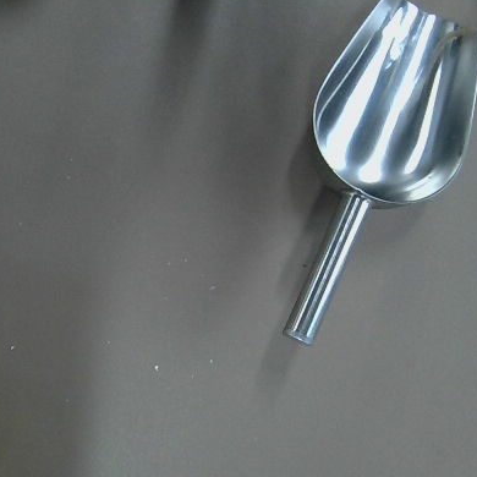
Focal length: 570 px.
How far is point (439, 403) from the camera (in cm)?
38.4
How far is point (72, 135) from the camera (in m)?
0.373
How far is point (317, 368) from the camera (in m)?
0.382
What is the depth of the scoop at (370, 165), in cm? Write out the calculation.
Physical size: about 22.4 cm
Opposite edges: (285, 333), (444, 20)
Size in the image = sqrt((444 - 285)^2 + (333 - 20)^2) = 351 px
Distance from the camera = focal length * physical size / size in the image = 570 * 22.4 / 351 = 36.4 cm
